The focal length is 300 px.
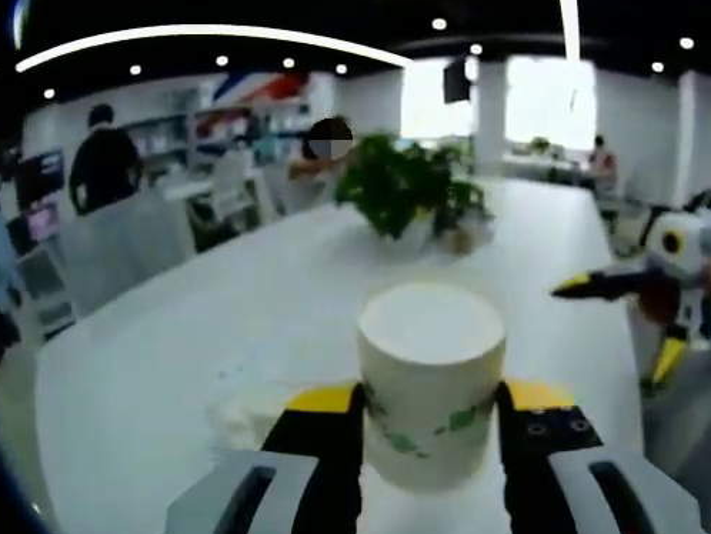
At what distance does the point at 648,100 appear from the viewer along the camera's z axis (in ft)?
8.321

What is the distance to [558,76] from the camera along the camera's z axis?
11.446ft

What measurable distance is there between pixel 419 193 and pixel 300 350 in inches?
17.90

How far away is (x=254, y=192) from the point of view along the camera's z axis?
2852 mm

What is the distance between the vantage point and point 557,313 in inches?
19.20

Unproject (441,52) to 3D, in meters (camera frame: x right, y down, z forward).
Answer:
(1.402, -4.029, 4.502)

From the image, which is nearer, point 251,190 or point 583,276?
point 583,276

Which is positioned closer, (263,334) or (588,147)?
(263,334)

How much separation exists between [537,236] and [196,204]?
104.81 inches

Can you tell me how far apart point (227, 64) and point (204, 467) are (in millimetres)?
5830

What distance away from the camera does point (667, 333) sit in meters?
0.153

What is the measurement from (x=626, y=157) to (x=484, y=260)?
492.6 cm

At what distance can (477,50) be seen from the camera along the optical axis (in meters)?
4.089

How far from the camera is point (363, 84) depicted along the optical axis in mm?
5583

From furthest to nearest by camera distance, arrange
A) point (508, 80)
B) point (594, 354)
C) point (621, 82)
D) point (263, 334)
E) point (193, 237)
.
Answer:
point (508, 80) → point (621, 82) → point (193, 237) → point (263, 334) → point (594, 354)

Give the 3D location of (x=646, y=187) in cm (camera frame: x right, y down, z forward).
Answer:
(452.2, -125.8, 305.1)

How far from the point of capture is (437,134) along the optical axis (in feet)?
17.188

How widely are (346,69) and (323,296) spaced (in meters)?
6.624

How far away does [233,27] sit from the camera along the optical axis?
2635 millimetres

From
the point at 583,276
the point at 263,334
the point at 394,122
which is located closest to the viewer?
the point at 583,276

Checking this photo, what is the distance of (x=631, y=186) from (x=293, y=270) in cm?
528.0

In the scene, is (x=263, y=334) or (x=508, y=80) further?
(x=508, y=80)

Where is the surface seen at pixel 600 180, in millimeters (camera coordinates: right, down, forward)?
(2629, -952, 2436)
